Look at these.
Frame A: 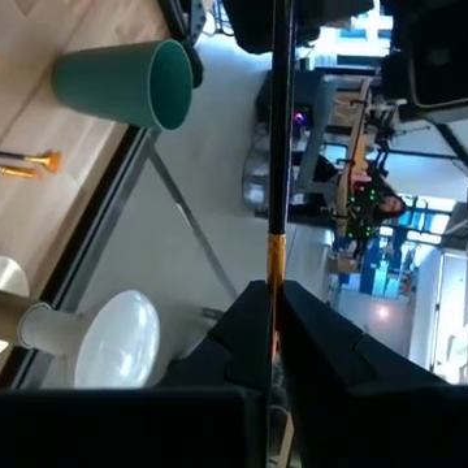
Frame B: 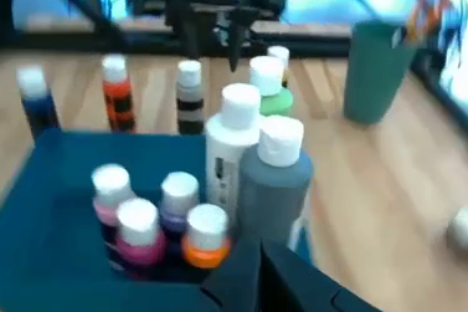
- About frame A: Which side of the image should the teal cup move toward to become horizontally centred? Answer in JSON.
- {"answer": "right"}
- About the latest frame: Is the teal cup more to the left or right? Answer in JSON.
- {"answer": "right"}
